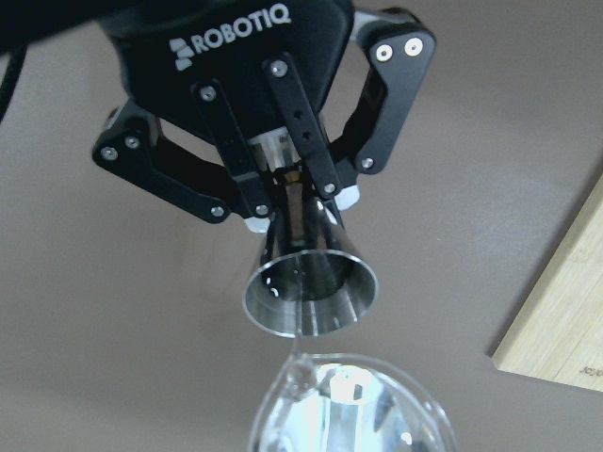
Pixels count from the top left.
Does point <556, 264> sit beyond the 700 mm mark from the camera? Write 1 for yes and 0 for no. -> 0
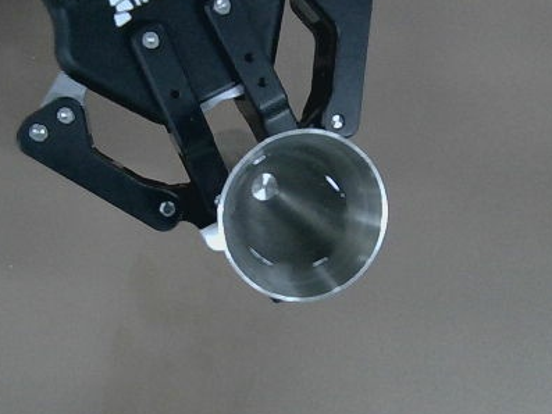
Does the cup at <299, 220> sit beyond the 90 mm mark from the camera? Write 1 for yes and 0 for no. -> 1
